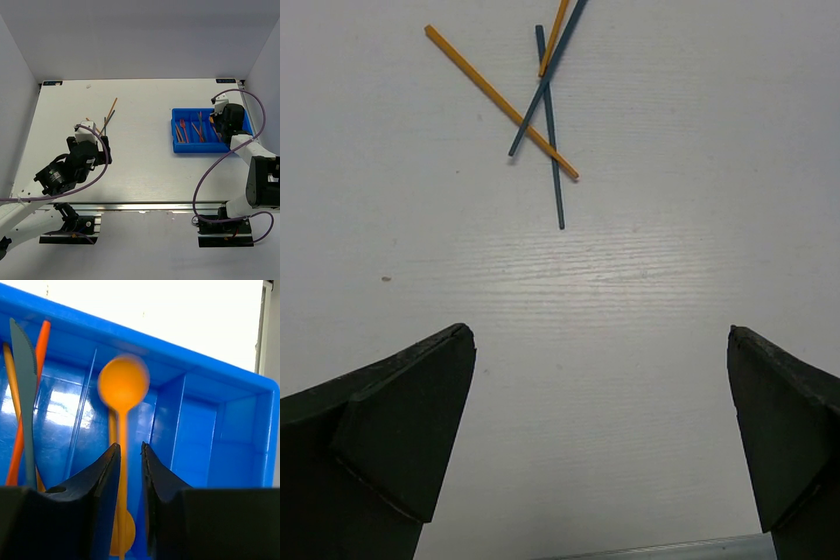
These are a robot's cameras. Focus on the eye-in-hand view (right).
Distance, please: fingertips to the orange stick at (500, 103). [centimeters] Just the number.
30.2
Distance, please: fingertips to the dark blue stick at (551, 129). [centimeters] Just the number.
28.3
